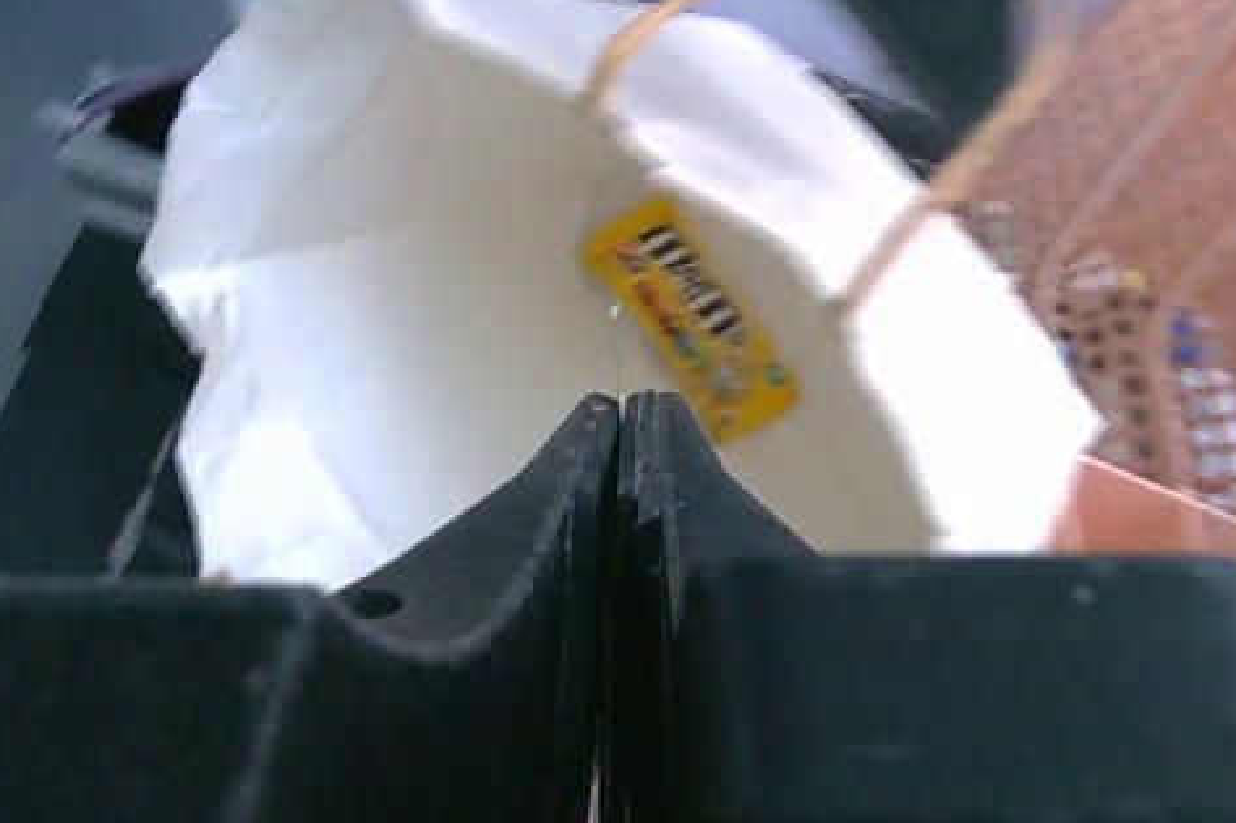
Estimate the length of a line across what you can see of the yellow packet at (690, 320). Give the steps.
True span ~ 12.8 cm
Opposite edges: (619, 217), (762, 423)
Apparent span = sqrt((762 - 619)**2 + (423 - 217)**2) = 251 px
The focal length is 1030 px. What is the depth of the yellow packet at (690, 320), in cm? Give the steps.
Depth = focal length * true span / apparent span = 1030 * 12.8 / 251 = 52.5 cm
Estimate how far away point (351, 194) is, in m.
0.38
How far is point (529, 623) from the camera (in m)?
0.07
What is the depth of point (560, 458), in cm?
11.2
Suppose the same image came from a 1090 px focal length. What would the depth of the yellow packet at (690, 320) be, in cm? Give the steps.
Depth = focal length * true span / apparent span = 1090 * 12.8 / 251 = 55.6 cm
